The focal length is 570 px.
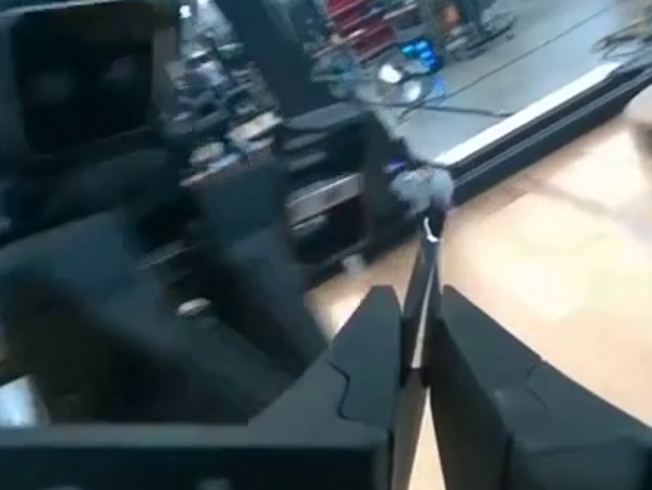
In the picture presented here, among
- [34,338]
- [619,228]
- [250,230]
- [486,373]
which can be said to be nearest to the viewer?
[486,373]

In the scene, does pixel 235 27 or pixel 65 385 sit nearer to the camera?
pixel 65 385

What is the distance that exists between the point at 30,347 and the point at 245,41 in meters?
0.385

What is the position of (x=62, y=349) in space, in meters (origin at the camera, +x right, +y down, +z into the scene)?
(-0.067, 0.026, 0.149)

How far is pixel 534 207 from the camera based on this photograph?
1.797 feet

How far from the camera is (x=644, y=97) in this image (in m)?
0.506

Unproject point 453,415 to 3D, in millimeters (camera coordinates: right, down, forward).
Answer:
(19, 26, 85)

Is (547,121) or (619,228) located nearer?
(619,228)

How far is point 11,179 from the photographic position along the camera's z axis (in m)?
0.165

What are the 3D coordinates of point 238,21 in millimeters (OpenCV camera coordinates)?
(-72, -185, 471)

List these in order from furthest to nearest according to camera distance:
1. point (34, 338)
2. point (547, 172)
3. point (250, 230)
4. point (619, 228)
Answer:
1. point (547, 172)
2. point (619, 228)
3. point (250, 230)
4. point (34, 338)

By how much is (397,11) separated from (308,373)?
14.794 feet

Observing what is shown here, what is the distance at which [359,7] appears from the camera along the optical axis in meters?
4.115

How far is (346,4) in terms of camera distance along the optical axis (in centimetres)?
409.6

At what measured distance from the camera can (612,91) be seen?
2.004 ft

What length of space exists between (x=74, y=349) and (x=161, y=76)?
8.0 cm

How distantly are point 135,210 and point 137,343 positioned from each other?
45mm

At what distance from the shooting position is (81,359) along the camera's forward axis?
0.149 metres

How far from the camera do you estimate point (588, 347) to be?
35.3cm

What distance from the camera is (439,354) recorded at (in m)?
0.092

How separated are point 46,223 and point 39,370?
43mm

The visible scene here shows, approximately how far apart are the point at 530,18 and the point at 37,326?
4987 mm

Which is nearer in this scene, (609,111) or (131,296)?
(131,296)
